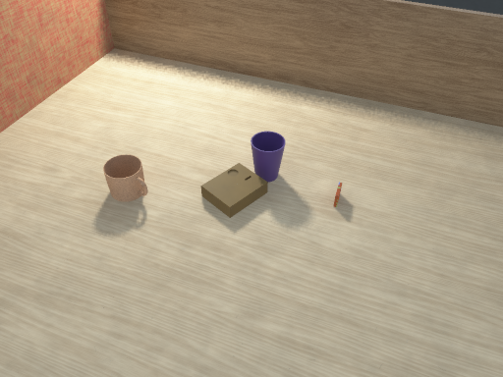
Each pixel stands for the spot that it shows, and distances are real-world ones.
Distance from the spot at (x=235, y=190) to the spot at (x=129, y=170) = 28 centimeters
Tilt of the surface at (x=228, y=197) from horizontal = 1°
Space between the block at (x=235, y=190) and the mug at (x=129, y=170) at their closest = 13 centimeters
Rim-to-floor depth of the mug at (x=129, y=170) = 8 centimeters
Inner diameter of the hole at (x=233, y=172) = 3 centimeters
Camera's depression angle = 43°
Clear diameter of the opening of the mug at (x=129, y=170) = 9 centimeters
